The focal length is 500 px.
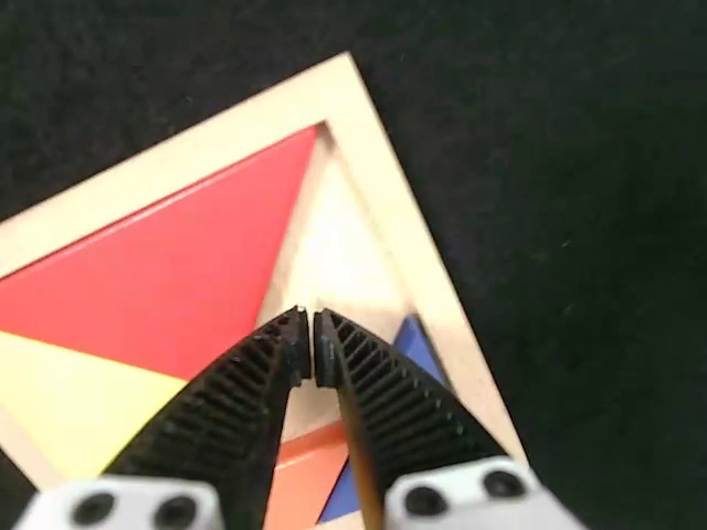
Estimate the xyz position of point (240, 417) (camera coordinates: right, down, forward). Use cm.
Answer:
(-2.0, 3.0, 9.3)

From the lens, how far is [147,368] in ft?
0.416

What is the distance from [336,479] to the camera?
138 mm

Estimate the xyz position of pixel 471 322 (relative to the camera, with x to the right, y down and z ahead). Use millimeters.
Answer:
(34, 18, 136)

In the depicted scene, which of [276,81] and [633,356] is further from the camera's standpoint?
[633,356]

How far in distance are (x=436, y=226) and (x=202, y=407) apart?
0.227ft

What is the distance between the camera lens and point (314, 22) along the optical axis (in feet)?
0.359

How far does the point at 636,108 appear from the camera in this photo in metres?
0.121

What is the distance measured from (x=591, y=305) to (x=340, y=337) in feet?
0.232

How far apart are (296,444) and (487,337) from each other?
6.0 cm

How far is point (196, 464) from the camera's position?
0.082 metres

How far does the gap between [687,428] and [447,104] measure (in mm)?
125

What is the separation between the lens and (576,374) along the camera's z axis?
0.471ft

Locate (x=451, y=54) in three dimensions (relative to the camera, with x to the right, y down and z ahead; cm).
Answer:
(2.4, -4.6, 11.4)

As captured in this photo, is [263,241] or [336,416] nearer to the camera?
[263,241]

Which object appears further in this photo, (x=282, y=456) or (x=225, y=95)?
(x=282, y=456)

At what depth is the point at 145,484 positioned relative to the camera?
76mm

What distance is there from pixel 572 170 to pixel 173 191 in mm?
96

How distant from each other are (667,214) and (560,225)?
29mm

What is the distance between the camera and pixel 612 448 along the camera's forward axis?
0.153m

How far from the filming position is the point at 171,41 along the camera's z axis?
10.8cm
